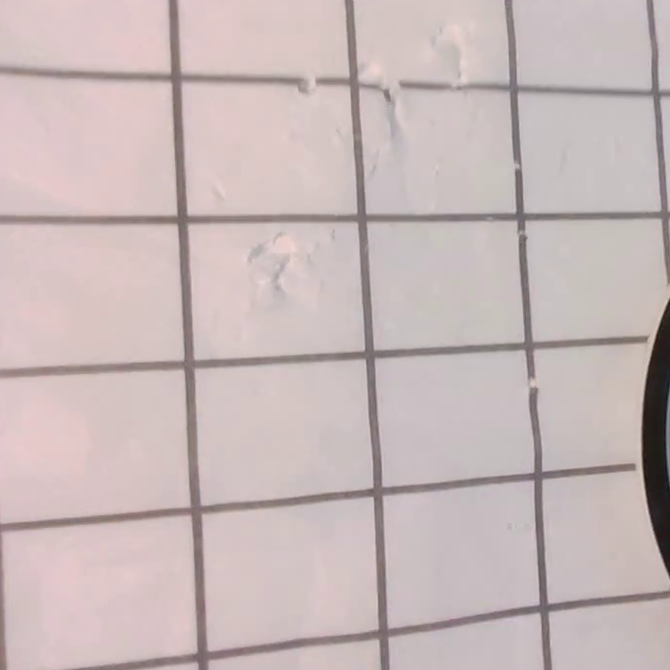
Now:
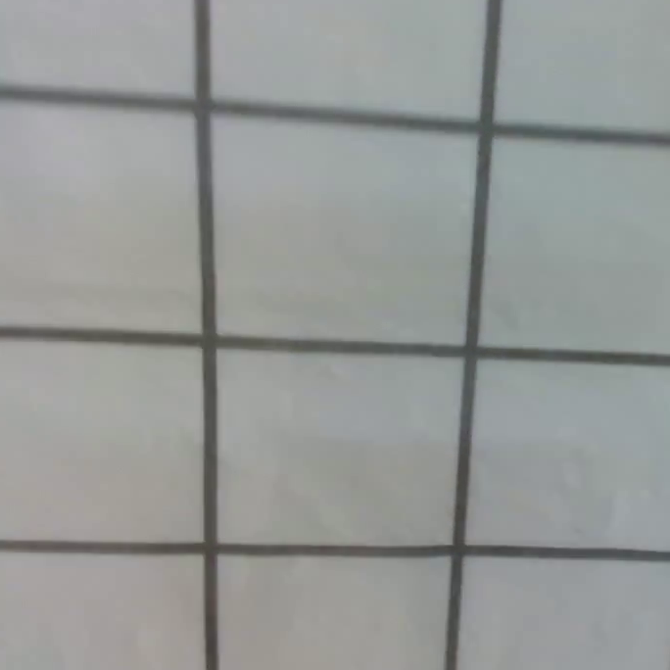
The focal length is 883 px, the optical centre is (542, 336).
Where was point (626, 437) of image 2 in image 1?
out of view
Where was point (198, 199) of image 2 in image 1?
out of view
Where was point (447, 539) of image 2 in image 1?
out of view
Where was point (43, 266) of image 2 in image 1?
out of view
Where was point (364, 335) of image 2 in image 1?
out of view
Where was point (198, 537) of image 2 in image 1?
out of view
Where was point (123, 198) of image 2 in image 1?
out of view
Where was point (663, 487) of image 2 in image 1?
out of view
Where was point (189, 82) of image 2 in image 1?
out of view
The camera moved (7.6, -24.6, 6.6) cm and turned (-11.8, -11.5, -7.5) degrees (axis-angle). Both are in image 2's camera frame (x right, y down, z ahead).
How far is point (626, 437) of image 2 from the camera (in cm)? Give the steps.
Match in image 1: out of view, so can't triangulate
Depth ≈ 16.4 cm
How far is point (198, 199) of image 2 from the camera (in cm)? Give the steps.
Match in image 1: out of view, so can't triangulate
Depth ≈ 14.6 cm
